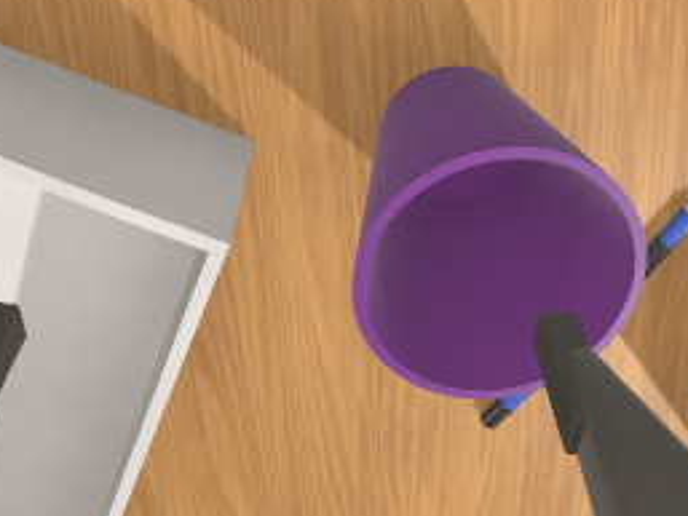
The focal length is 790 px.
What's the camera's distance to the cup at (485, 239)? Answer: ~0.257 metres
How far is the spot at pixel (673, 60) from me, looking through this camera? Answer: ~0.255 metres
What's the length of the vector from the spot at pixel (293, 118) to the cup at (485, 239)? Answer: ~0.076 metres
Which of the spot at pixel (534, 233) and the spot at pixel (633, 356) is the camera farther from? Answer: The spot at pixel (633, 356)
